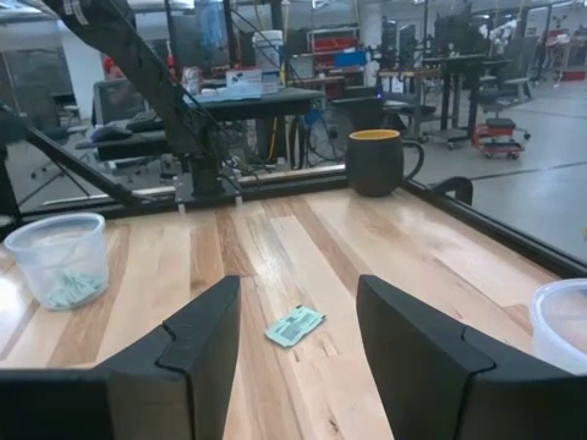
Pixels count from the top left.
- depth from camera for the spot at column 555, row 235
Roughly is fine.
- 254 centimeters.
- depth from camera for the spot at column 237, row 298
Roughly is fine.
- 9 centimeters.
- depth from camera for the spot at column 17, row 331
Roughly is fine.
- 39 centimeters.
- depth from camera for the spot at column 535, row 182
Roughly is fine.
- 348 centimeters.
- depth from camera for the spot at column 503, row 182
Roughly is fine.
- 352 centimeters.
